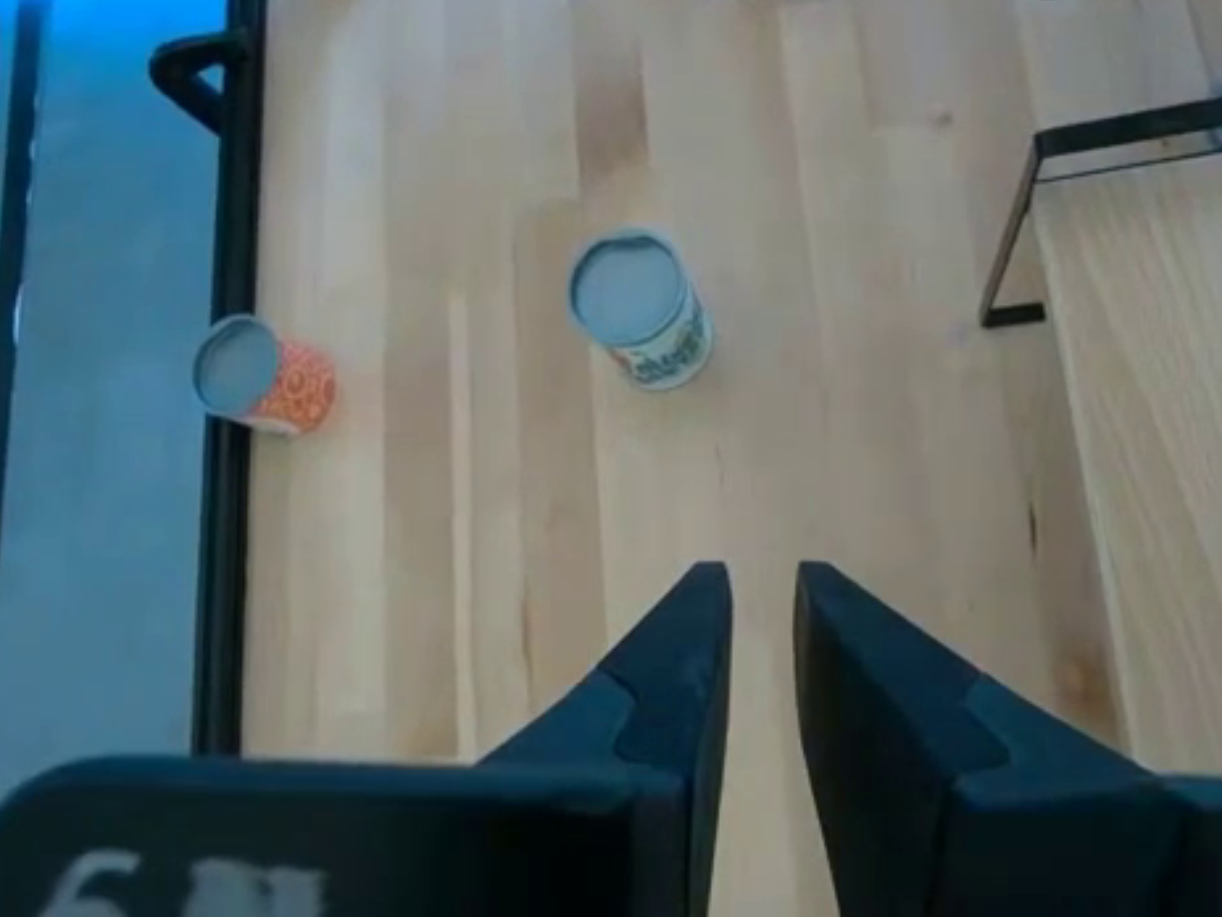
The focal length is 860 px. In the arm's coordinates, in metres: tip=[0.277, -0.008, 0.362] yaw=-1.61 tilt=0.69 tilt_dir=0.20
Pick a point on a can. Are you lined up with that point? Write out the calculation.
Can: pixel (633, 301)
Where the gripper would land if lowered vertically: (839, 698)
Error right in the picture ≈ -0.091 m
Error up in the picture ≈ 0.198 m
Picture right, in the arm's axes = (cos(yaw), sin(yaw)) = (cos(-1.61), sin(-1.61)) = (-0.039, -0.999)
Picture up, in the arm's axes = (-sin(yaw), cos(yaw)) = (0.999, -0.039)
Move = error right · picture right + error up · picture up = -0.091 · (-0.039, -0.999) + 0.198 · (0.999, -0.039) = (0.201, 0.083) m
Goal = tip + move = (0.277, -0.008) + (0.201, 0.083) = (0.478, 0.075) m
Distance to move = √(0.201² + 0.083²) = 0.217 m
Lined up (within 0.02 m)? 0.217 ≥ 0.02, so no
